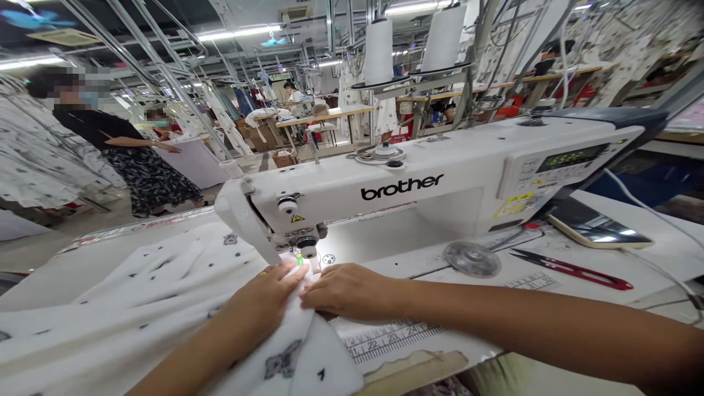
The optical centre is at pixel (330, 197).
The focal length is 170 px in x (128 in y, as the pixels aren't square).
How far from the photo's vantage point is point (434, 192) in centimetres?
19.2

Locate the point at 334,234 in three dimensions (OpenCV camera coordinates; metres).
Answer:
(0.008, 0.102, 0.352)

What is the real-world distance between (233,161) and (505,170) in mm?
289

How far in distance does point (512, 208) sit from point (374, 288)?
261 millimetres

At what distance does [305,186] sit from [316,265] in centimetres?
21.9

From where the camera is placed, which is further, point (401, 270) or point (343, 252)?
point (343, 252)

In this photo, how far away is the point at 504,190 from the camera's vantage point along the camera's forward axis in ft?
0.69

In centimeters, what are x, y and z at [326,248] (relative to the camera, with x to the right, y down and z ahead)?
(-0.7, 13.1, 32.7)

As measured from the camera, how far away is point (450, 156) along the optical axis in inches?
6.92

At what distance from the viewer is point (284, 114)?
8.830ft

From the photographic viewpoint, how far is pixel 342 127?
272.3 cm

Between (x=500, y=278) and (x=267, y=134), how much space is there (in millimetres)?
3806

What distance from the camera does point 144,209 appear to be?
63.43 inches

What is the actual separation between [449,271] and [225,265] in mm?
369

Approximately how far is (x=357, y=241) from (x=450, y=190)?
20.0 centimetres

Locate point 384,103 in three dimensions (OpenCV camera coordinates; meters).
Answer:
(0.652, -1.518, 2.101)

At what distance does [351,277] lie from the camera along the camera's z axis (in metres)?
0.20

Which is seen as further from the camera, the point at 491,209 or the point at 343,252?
the point at 343,252

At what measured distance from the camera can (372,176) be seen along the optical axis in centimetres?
16.5

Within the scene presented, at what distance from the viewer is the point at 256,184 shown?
17.4 cm
